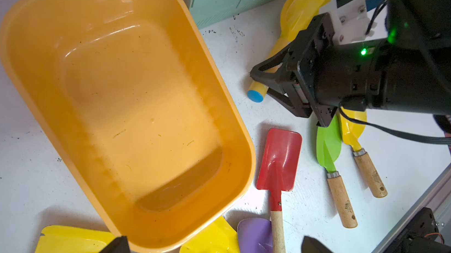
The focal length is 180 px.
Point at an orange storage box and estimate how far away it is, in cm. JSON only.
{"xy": [111, 69], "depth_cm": 22.2}
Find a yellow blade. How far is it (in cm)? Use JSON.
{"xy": [210, 252], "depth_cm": 25.6}
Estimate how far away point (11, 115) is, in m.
0.196
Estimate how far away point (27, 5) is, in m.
0.154
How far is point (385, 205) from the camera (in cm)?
37.6
